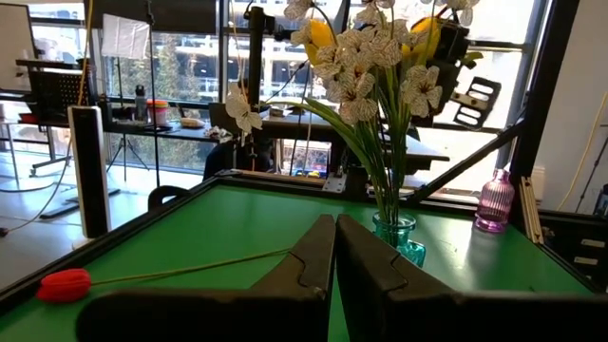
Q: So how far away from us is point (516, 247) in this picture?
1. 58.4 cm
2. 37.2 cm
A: 1
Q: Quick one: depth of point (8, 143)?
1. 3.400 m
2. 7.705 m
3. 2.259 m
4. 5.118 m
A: 1
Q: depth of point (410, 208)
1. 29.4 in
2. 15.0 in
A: 1
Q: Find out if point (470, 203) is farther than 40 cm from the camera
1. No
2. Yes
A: 2
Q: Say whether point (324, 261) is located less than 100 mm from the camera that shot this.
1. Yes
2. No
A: 1
